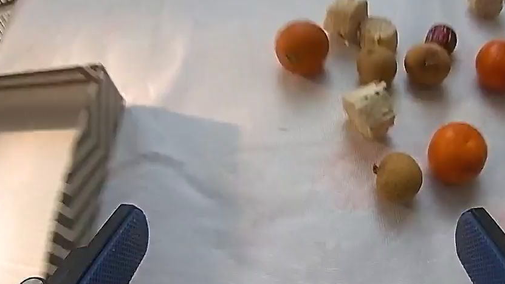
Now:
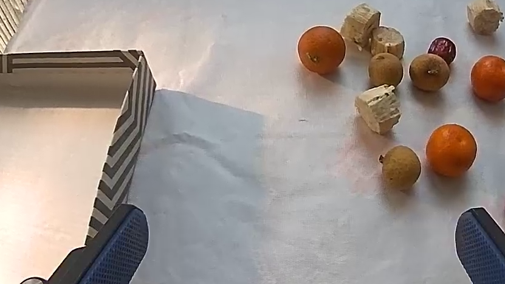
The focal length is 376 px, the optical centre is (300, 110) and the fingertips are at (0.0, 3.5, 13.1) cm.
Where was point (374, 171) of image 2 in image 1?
[368, 183]
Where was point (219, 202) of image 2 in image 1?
[190, 228]
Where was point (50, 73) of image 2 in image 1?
[16, 95]
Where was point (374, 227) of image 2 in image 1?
[369, 248]
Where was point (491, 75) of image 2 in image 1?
[499, 62]
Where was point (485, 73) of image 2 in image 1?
[492, 61]
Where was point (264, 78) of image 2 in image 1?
[238, 85]
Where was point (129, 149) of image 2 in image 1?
[91, 174]
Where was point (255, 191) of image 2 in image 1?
[230, 214]
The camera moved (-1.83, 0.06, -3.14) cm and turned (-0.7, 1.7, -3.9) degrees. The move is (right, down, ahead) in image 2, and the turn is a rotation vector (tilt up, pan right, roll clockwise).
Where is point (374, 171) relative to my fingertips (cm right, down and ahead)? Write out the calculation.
In image 1: (368, 183)
Lens distortion: small
Without the rotation = (368, 183) rotated by (0.7, -1.7, 3.9) degrees = (351, 182)
Disparity in x = 351 - 374 = -23 px
Pixels from centre = 351 - 300 = 51 px
Depth = (focal length * move right - pixels from centre * move ahead) / disparity = (376 * (-1.83) - 51 * (-3.14)) / (-23) = (-688.08 - (-160.14)) / (-23) = -527.94 / (-23) = 23.0 cm
Right of the camera: about 4.7 cm
Down from the camera: about 3.8 cm
Offset = (right, down, depth) - fingertips = (4.7, 3.8, 23.0) - (0.0, 3.5, 13.1) = (4.7, 0.3, 9.9) cm
Would closing now pinch that exact spot? no
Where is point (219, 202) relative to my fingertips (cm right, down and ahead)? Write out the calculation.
In image 1: (190, 228)
Lens distortion: too large to triangulate
Depth by eye: about 20.6 cm
Right of the camera: about -4.6 cm
Down from the camera: about 5.3 cm
Offset = (right, down, depth) - fingertips = (-4.6, 5.3, 20.6) - (0.0, 3.5, 13.1) = (-4.6, 1.8, 7.5) cm
Would closing now pinch that exact spot? no
